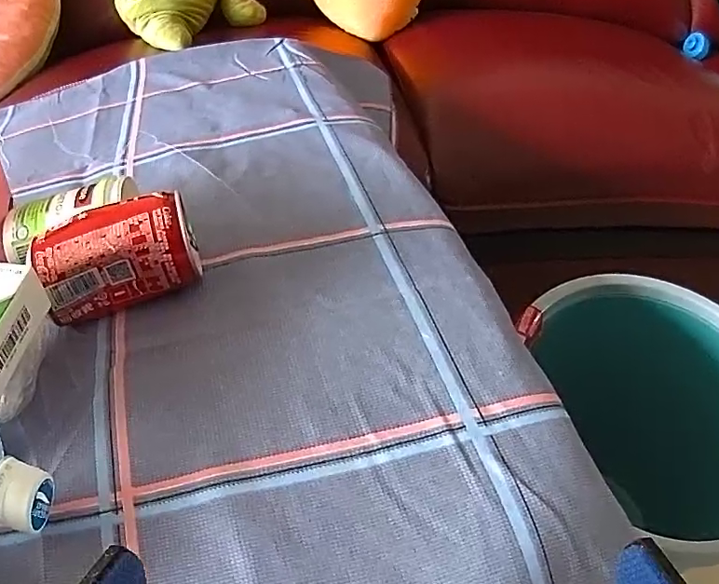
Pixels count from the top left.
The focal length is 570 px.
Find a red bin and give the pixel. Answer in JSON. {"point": null}
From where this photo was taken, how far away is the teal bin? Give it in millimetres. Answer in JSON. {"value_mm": 450}
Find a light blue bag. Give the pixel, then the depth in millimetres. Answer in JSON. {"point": null, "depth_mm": null}
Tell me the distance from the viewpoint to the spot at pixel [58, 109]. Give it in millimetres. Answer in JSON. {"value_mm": 571}
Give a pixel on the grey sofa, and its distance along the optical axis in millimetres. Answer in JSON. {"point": null, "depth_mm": null}
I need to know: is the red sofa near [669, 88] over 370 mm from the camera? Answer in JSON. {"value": true}
